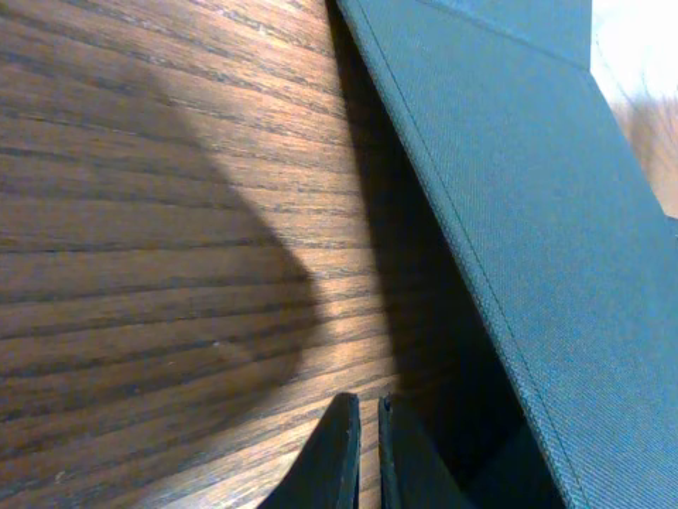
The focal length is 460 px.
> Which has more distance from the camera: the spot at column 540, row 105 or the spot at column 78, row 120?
spot at column 540, row 105
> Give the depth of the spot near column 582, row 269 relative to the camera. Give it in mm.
132
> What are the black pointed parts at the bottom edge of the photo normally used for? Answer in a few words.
Gripping and holding objects
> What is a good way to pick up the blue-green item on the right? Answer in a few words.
Pinch its thin edge gently
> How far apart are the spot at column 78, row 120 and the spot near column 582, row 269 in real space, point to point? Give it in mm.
130
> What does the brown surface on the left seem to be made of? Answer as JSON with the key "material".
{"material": "wood"}
